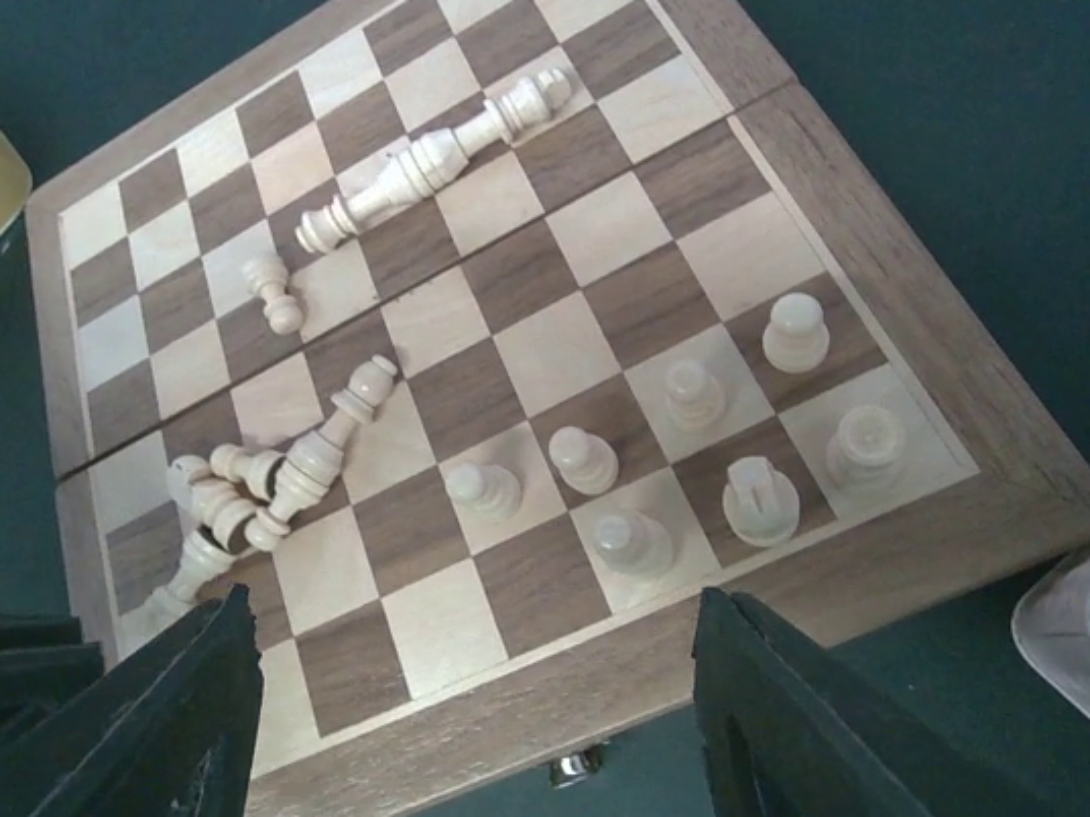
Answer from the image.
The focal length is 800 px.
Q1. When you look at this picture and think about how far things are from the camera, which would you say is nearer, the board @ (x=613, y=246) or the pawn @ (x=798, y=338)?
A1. It's the pawn.

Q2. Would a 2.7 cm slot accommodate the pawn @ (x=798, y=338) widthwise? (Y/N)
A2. Y

